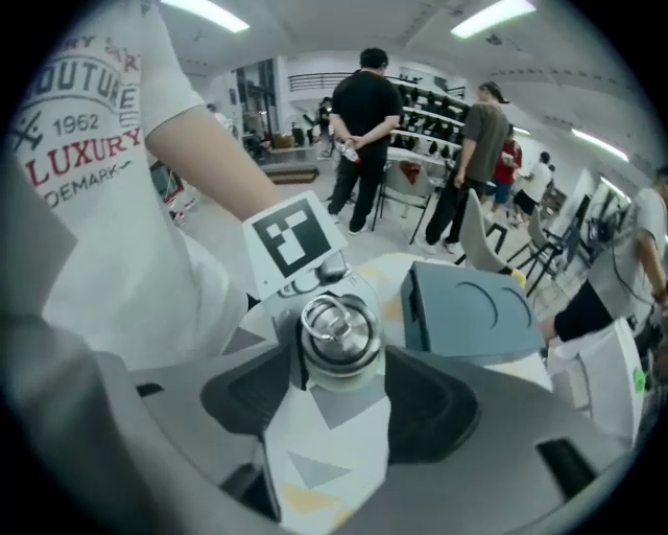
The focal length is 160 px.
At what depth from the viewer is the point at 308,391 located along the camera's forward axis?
0.573ft

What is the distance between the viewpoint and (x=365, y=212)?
146.2 cm

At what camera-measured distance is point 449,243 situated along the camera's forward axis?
1546mm

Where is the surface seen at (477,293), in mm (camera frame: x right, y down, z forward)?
(223, 39, 199)

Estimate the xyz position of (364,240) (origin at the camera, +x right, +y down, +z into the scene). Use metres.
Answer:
(0.285, -0.289, 1.596)

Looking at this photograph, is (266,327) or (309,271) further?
(266,327)

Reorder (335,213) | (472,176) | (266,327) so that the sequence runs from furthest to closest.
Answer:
(335,213)
(472,176)
(266,327)

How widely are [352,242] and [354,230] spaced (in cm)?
14.7

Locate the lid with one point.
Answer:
(337, 332)

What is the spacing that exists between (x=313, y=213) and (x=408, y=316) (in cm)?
20.1

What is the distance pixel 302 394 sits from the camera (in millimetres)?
171

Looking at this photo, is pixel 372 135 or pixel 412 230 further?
pixel 412 230

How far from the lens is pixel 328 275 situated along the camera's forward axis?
0.149 metres

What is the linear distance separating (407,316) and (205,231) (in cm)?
255.9

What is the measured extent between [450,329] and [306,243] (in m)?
0.196

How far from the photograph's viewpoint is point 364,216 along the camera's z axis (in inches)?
59.19

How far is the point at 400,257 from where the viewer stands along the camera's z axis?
362 mm

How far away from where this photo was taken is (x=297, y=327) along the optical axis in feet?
0.516
